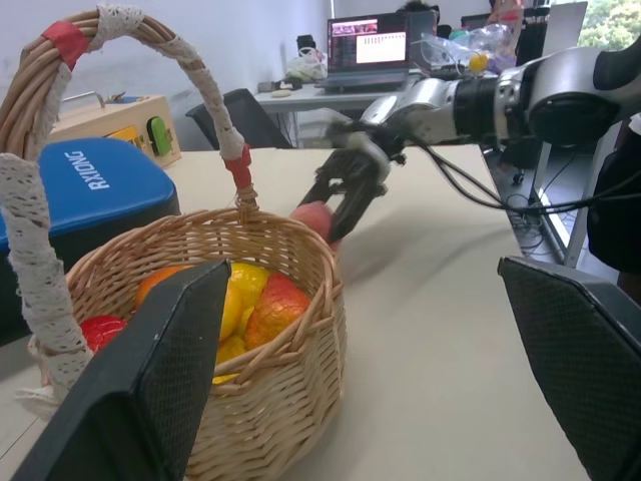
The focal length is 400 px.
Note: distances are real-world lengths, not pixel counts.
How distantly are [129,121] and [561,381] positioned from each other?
2.534 ft

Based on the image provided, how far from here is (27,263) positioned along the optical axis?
149 millimetres

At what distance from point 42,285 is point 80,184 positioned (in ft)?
1.086

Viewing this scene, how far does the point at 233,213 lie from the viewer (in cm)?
34.2

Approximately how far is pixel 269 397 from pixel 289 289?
112 mm

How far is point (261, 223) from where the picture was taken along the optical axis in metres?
0.342

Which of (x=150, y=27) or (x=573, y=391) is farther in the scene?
(x=150, y=27)

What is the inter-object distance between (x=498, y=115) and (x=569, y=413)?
1.122 feet

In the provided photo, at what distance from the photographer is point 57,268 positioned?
151 millimetres

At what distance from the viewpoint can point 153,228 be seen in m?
0.321

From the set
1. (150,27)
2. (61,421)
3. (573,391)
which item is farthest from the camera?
(150,27)

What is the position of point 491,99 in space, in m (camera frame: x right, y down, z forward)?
(0.157, -0.131, 0.361)

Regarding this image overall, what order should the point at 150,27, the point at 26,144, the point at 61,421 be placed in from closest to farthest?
the point at 61,421 < the point at 26,144 < the point at 150,27

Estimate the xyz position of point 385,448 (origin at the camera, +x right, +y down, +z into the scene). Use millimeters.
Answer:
(41, 131, 249)

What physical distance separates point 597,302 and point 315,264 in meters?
0.243

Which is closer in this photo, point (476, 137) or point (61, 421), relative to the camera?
point (61, 421)

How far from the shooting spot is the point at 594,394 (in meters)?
0.068

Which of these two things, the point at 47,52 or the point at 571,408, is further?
the point at 47,52

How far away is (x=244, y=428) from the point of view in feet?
0.652

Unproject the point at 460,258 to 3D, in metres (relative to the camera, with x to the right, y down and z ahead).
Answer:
(0.152, 0.018, 0.429)

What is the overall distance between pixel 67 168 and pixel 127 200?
0.133 metres

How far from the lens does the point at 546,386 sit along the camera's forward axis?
83mm

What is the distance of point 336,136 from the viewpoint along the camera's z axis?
394 mm
